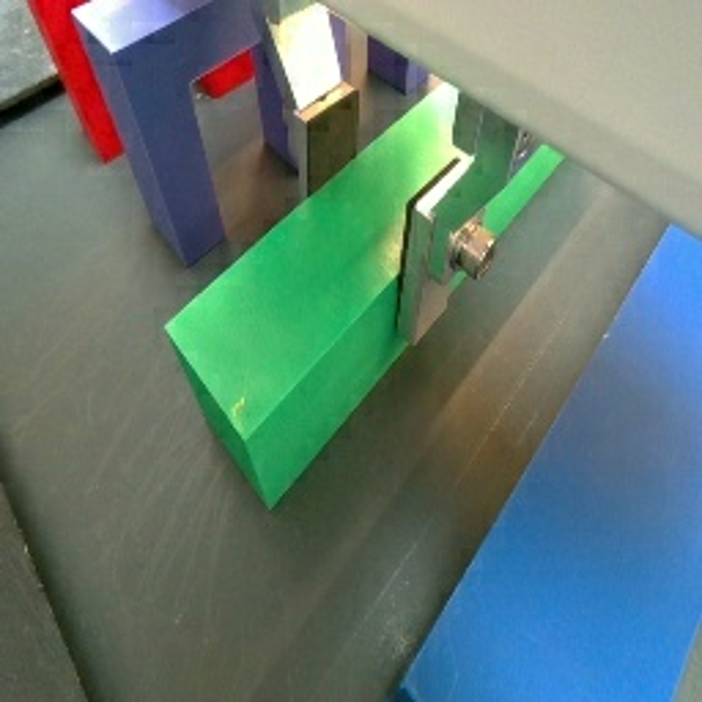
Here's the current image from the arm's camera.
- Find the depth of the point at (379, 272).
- ~14.1 cm
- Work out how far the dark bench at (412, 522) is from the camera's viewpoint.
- ~12.9 cm
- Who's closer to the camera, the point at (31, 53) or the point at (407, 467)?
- the point at (407, 467)
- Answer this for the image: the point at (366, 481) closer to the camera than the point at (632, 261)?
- yes
